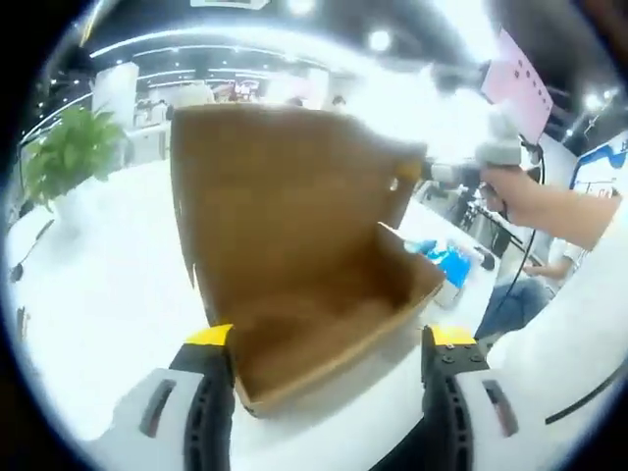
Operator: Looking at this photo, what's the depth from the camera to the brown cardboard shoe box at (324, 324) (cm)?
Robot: 26.5
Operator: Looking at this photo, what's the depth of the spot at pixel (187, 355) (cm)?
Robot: 6.6
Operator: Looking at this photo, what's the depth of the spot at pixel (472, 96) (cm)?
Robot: 249.5
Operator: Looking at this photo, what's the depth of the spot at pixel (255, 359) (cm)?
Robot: 20.0
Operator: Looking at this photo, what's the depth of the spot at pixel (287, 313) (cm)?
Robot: 26.7
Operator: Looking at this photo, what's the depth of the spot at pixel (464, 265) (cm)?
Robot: 36.4
